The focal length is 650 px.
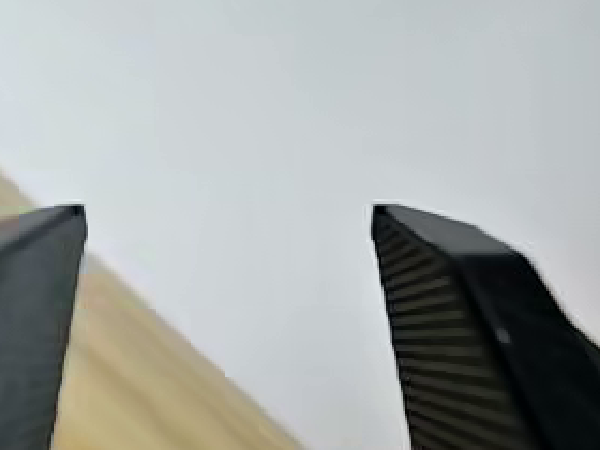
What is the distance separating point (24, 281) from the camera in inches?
2.81

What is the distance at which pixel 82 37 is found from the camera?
638 mm

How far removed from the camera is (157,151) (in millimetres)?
674

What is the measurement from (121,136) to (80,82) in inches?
2.80

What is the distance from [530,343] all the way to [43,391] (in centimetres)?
5.7

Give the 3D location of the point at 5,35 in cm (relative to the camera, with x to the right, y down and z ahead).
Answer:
(-30.5, -19.8, 62.5)

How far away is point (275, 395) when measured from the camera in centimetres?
73.6

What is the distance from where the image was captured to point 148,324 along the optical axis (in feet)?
2.350

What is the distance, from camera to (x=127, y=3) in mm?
639

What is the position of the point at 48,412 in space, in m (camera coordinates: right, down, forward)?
(-0.034, 0.026, 0.086)

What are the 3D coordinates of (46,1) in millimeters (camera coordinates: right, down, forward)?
(-260, -232, 625)

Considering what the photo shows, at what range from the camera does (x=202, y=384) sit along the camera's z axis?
71.6 cm

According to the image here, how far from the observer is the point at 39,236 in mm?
77

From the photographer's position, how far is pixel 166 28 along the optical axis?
650mm
